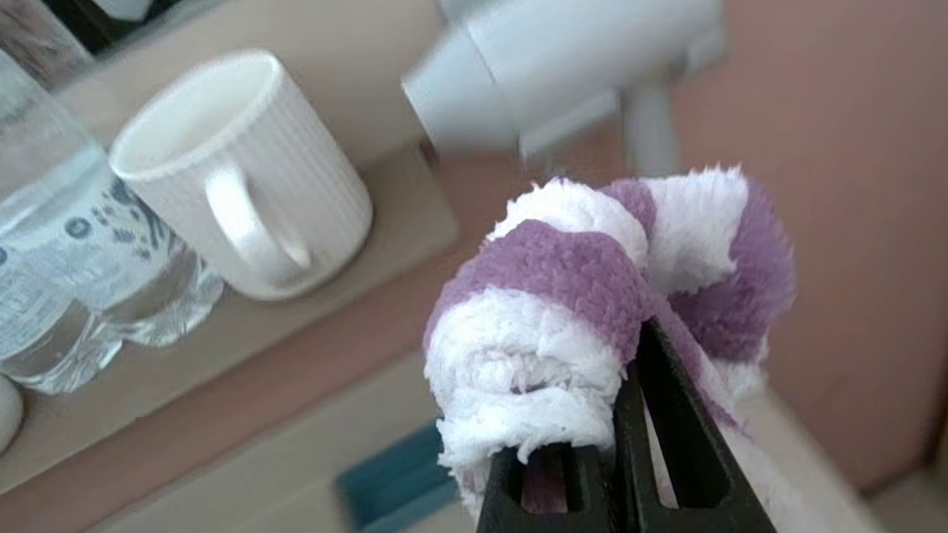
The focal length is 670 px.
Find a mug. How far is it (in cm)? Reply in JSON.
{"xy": [227, 156], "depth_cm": 28.1}
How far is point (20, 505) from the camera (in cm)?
52.6
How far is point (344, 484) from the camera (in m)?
0.596
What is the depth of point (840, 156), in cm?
61.0
